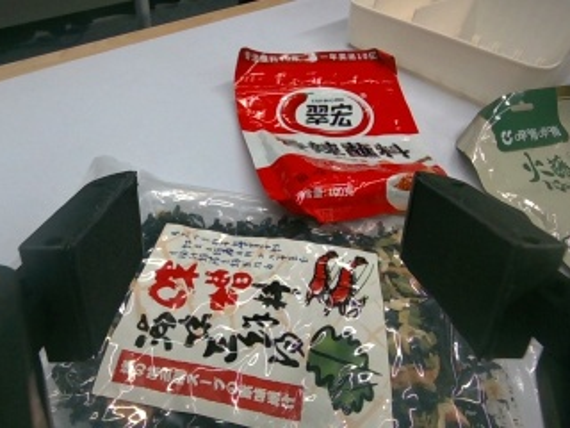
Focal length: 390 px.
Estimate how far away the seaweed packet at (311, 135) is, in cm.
34.3
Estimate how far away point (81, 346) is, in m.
0.077
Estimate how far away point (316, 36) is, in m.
0.489
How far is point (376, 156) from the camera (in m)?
0.309
